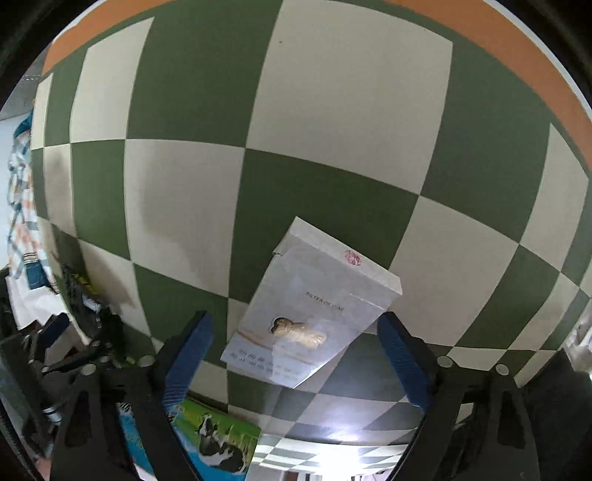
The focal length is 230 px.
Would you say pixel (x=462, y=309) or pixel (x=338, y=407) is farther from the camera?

Pixel (x=338, y=407).

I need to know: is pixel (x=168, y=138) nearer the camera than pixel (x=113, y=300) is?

Yep.

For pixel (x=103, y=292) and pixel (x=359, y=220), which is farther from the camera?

Pixel (x=103, y=292).

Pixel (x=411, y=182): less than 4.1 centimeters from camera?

Nope.

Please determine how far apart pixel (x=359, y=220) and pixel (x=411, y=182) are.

2.8 centimeters.

